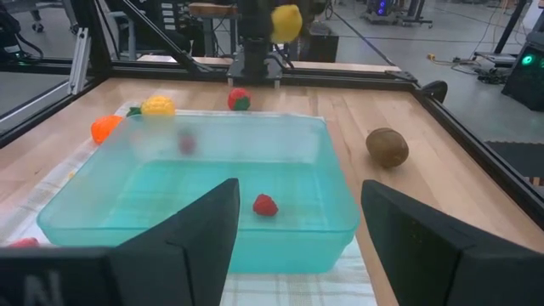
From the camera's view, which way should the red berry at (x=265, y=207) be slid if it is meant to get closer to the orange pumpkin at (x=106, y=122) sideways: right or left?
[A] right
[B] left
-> [B] left
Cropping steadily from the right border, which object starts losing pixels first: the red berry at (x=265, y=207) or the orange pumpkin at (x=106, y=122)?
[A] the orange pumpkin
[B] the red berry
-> [B] the red berry
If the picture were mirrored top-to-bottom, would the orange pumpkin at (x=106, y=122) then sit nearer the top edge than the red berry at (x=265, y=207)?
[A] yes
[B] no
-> [B] no
